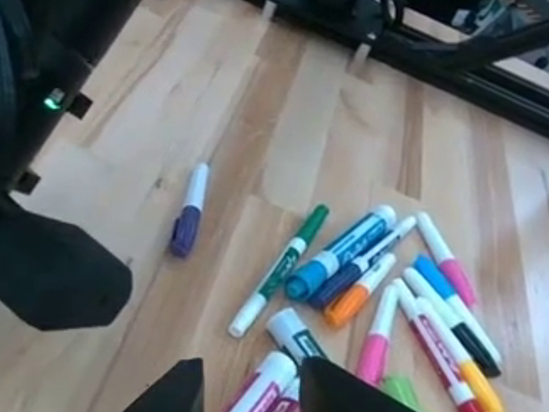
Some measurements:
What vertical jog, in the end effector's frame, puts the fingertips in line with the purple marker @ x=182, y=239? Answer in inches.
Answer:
down by 1.1 inches
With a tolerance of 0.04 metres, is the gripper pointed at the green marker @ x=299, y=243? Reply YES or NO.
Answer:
NO
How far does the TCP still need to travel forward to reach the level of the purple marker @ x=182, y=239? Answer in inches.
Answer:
8.8 inches
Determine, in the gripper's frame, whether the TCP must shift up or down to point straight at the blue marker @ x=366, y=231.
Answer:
down
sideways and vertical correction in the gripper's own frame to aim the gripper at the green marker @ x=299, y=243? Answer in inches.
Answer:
right by 1.9 inches, then down by 1.5 inches
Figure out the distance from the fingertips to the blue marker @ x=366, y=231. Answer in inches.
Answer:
11.3 inches
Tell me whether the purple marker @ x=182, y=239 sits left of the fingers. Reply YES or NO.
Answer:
YES
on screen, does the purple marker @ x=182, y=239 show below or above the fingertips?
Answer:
above
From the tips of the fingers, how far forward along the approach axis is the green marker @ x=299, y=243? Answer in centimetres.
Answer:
24.8 centimetres
